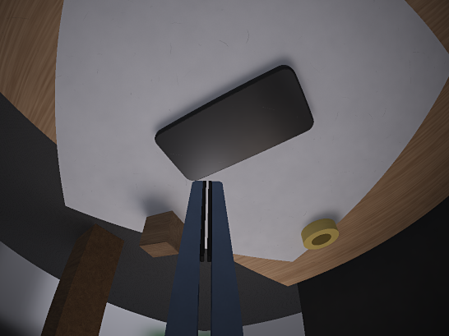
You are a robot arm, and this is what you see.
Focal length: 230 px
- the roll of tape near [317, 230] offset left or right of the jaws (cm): 15.4 right
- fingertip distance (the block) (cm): 17.7
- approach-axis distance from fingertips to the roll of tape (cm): 7.6
